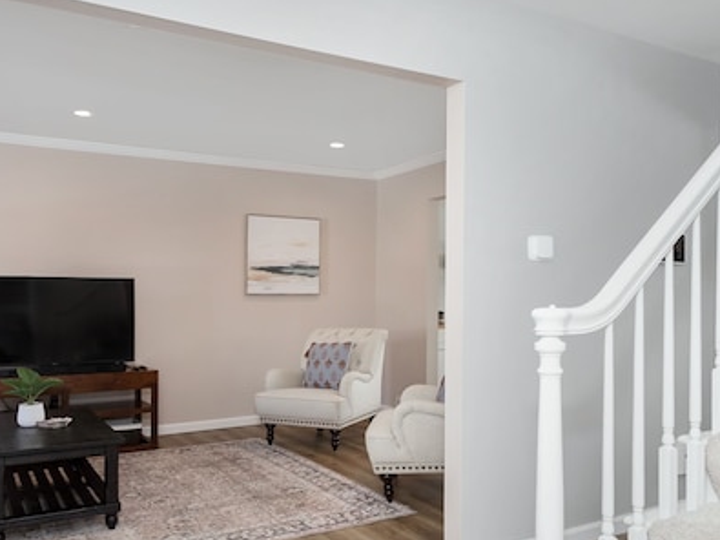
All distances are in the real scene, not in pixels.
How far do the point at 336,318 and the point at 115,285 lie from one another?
2.06 m

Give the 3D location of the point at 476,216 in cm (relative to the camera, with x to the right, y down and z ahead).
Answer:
(49, -22, 294)

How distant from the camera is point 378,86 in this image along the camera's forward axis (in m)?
4.19

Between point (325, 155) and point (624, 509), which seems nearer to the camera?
point (624, 509)

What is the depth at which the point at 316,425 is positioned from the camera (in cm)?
523

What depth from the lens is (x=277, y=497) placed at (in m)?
4.09

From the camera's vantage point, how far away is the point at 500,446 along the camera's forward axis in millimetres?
2983

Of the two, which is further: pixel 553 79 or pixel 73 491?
pixel 73 491

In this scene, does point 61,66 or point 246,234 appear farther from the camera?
point 246,234

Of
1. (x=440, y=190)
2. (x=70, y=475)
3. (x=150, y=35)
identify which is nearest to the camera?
(x=150, y=35)

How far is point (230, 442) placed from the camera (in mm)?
5604

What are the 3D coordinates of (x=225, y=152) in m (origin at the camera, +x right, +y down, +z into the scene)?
(-1.12, -0.98, 6.08)

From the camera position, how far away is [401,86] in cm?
417

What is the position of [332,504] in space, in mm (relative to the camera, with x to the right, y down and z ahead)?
(-149, 1299, 3923)

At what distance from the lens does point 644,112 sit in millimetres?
3447

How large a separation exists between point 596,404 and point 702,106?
1.70 meters

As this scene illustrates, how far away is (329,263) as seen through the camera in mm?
6836

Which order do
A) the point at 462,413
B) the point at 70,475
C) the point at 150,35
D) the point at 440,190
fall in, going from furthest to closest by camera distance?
the point at 440,190 > the point at 70,475 > the point at 150,35 > the point at 462,413

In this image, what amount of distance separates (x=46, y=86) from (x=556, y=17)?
293 cm

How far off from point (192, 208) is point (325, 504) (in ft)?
10.3

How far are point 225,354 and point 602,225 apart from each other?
12.8 feet

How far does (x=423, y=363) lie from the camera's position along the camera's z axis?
6376 mm

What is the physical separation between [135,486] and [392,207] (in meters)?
3.53
